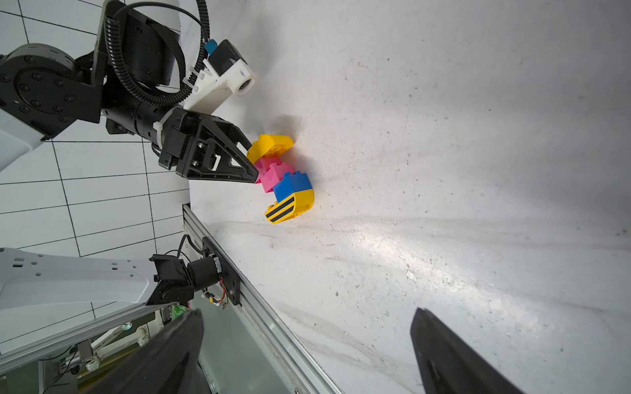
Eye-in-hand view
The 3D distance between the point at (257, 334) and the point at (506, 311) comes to 0.411 m.
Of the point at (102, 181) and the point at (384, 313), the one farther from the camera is the point at (102, 181).
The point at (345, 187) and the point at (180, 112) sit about 0.194 m from each other.
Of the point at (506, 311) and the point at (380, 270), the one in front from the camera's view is the point at (506, 311).
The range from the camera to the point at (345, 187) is 0.230 m.
